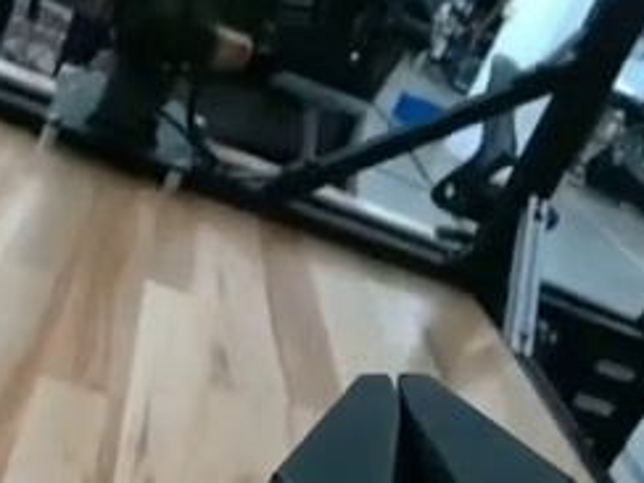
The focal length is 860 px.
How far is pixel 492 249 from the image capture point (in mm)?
812

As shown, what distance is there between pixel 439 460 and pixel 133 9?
64.9cm

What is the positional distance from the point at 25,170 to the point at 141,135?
125 mm

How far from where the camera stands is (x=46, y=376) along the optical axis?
0.420 meters

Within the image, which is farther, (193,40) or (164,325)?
(193,40)

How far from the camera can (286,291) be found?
0.642 metres

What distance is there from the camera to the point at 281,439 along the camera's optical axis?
1.504 feet

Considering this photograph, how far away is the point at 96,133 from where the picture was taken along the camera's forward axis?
712 mm

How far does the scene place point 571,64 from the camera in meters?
0.751

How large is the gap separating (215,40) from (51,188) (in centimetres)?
17.1

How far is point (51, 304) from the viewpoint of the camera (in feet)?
1.582

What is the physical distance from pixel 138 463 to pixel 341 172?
1.395 ft

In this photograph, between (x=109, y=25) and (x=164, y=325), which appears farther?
(x=109, y=25)

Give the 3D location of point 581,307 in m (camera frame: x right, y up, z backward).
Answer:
(0.265, -0.068, -0.868)

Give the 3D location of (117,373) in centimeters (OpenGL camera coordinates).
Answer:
(-10.7, -7.0, -44.8)

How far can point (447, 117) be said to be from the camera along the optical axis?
757 mm

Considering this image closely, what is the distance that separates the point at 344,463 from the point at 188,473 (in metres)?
0.337

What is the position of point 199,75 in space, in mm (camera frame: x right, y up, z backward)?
(-103, 139, -723)

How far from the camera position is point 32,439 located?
373 millimetres

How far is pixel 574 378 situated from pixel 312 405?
44.2 centimetres
